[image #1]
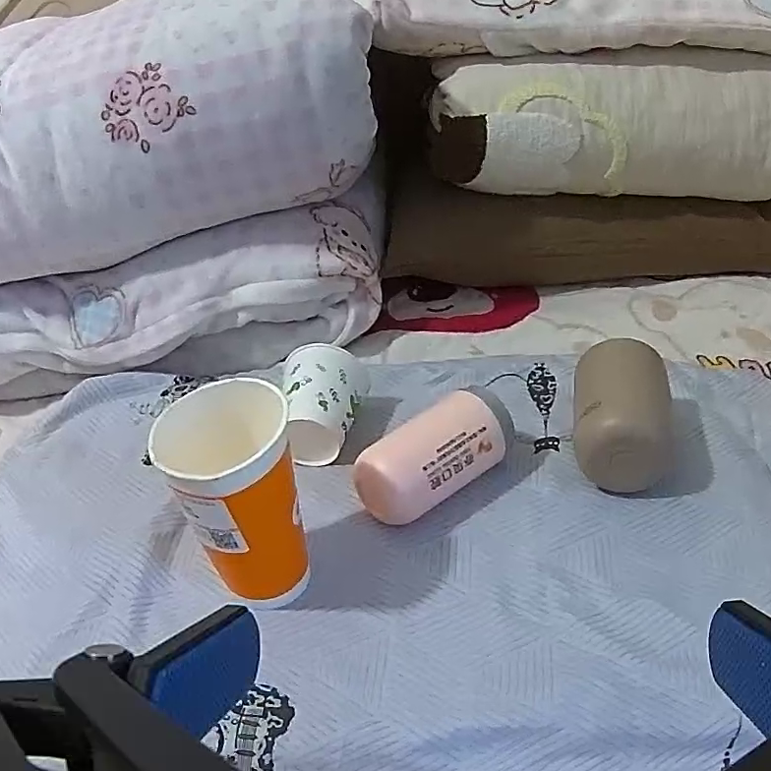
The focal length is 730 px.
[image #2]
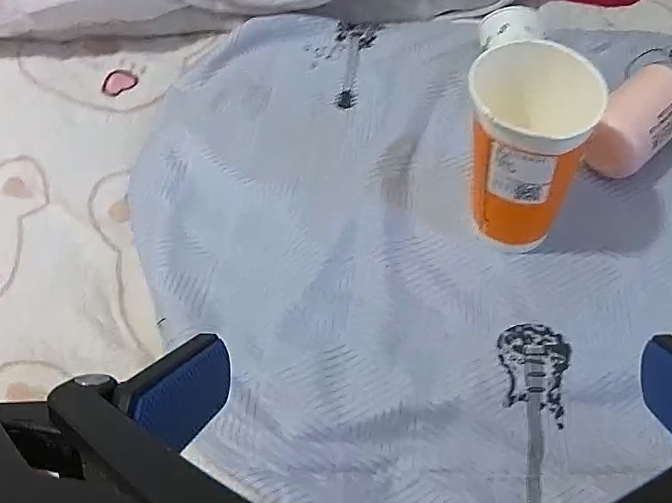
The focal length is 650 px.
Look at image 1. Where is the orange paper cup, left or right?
left
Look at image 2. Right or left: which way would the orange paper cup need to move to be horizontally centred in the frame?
left
